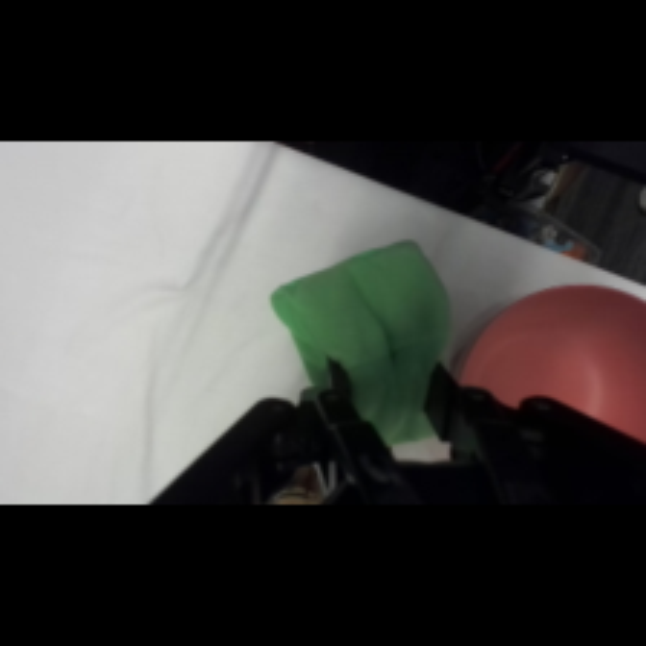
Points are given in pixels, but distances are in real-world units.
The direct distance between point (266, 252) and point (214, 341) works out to four inches.
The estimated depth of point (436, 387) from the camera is six inches.
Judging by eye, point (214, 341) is twelve inches from the camera.
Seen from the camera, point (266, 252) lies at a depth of thirteen inches.
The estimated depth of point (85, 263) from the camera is thirteen inches.
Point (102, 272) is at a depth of thirteen inches.
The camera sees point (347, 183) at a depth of twelve inches.
